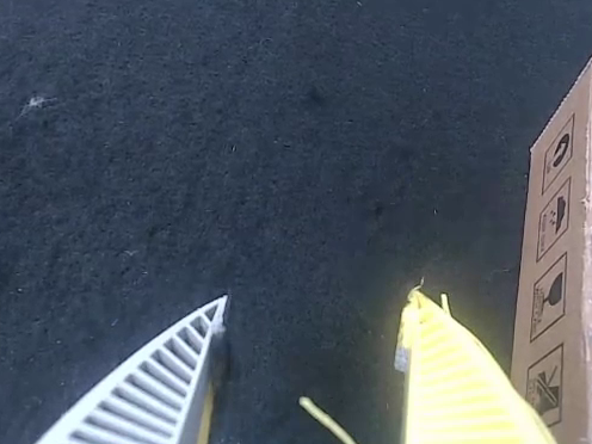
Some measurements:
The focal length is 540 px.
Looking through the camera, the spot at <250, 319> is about 0.19 meters away.
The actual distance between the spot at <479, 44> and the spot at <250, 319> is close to 0.19 meters.
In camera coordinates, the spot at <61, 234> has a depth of 0.20 meters.
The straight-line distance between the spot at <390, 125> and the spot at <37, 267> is 0.16 meters.
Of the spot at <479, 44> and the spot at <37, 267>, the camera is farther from the spot at <479, 44>.
